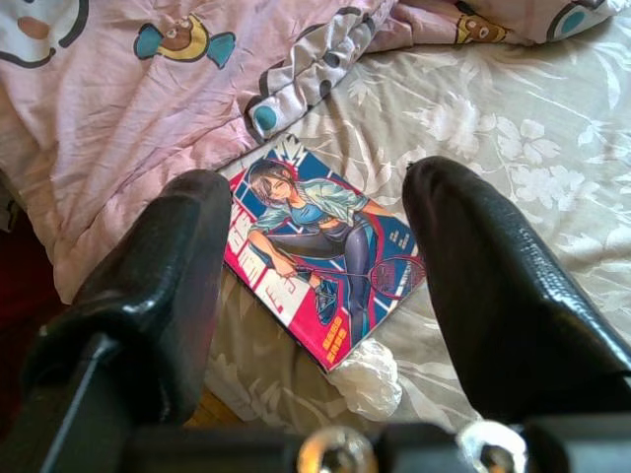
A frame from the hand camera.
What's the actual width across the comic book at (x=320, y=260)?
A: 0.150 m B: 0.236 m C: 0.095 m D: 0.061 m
A
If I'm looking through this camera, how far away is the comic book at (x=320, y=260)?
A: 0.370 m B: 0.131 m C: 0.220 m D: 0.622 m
A
